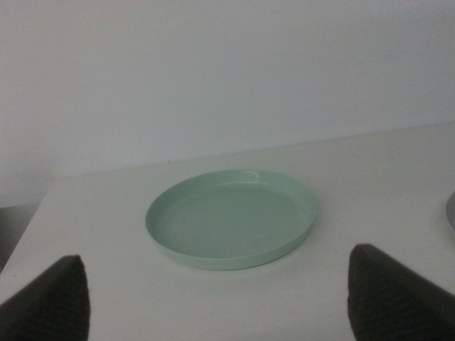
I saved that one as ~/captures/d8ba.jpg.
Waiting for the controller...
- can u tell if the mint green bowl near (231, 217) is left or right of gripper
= right
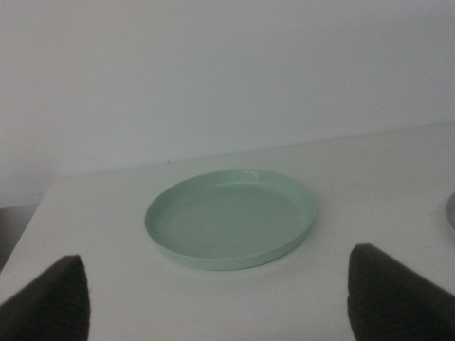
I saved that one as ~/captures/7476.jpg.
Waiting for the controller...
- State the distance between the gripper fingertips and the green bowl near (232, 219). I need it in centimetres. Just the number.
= 34.8
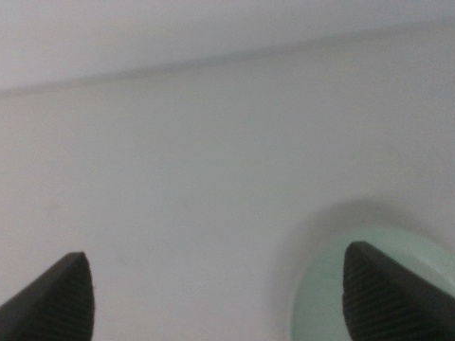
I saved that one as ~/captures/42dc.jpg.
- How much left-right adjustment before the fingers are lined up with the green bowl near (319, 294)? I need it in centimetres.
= right: 8.8
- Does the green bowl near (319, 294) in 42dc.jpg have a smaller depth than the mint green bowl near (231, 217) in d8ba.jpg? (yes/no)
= yes
